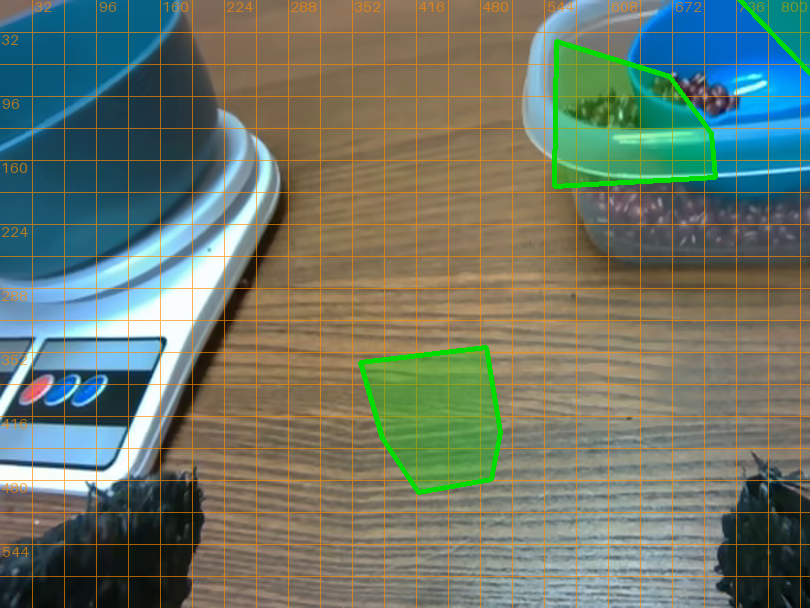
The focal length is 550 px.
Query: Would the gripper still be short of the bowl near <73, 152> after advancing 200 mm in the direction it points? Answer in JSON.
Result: {"result": false}
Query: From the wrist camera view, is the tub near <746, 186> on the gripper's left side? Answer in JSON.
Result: {"result": false}
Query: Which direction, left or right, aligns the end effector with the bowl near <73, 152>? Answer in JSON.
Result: {"result": "left"}
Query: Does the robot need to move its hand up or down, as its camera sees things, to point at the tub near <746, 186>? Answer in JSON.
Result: {"result": "up"}
